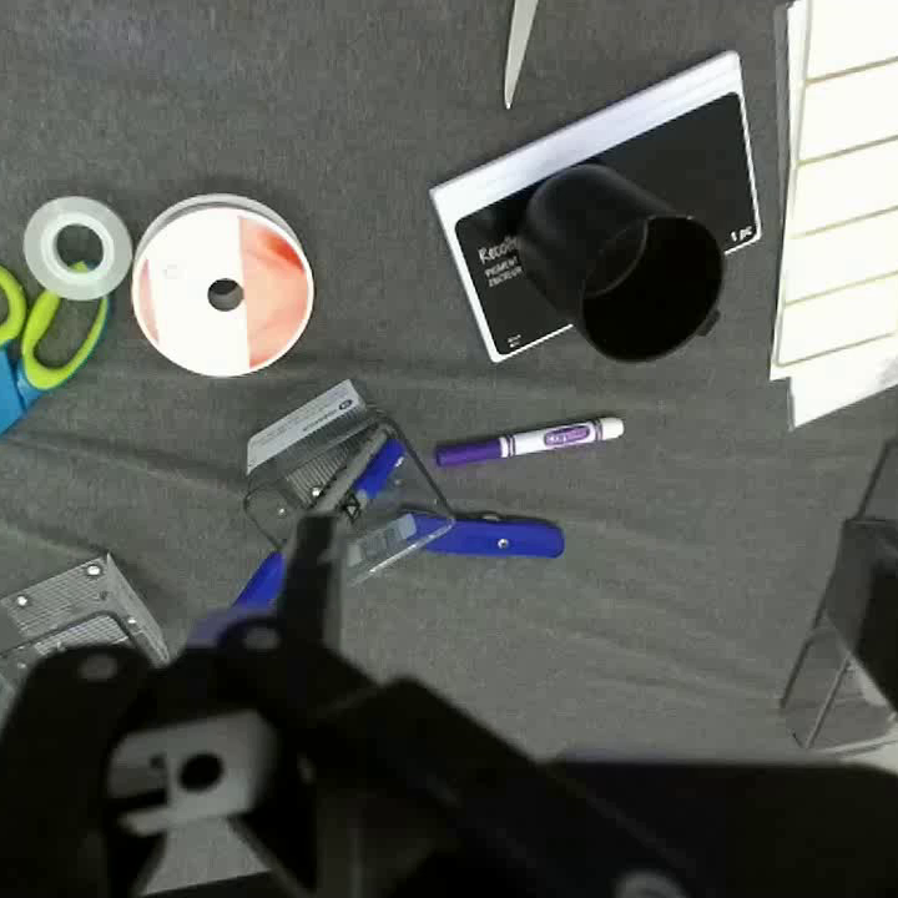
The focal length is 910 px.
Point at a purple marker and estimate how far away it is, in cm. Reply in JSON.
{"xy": [590, 432], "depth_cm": 66.2}
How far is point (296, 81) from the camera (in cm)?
48.9
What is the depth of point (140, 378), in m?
0.555
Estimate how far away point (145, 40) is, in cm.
46.0
